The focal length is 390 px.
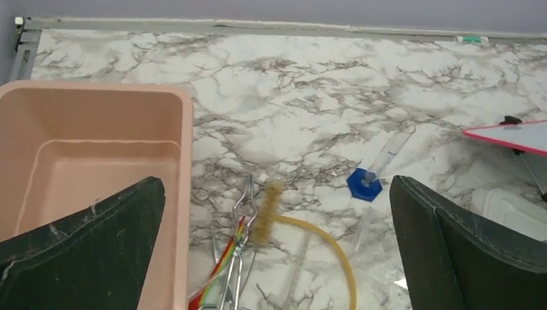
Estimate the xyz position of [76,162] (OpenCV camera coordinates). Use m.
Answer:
(-0.272, 0.009, 0.558)

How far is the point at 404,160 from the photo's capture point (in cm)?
64.5

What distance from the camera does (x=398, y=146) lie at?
654mm

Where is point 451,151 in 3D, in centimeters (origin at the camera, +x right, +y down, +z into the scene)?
(31.4, -0.6, 66.8)

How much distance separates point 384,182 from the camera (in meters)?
0.617

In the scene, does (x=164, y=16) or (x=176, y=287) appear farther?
(x=164, y=16)

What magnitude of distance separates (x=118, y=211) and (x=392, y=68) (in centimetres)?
72.0

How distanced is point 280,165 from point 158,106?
20.8 cm

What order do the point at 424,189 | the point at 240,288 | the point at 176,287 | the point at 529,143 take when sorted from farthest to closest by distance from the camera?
the point at 529,143 > the point at 240,288 > the point at 176,287 > the point at 424,189

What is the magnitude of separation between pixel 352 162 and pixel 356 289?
7.78 inches

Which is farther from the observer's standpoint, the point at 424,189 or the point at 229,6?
the point at 229,6

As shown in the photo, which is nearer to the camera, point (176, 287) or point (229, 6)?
point (176, 287)

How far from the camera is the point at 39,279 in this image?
0.079m

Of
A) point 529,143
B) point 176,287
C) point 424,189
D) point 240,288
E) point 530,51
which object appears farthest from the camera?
point 530,51

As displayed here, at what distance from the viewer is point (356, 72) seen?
73.0 cm

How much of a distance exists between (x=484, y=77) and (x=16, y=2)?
34.82 inches

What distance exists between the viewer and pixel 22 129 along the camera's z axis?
18.73 inches

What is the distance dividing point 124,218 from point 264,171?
482mm

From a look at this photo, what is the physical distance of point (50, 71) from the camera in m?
0.635

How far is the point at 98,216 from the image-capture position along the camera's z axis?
103 mm

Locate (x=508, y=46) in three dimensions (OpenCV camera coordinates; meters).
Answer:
(0.536, -0.246, 0.842)

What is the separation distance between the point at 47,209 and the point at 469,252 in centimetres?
55.5

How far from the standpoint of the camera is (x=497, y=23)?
0.852 meters
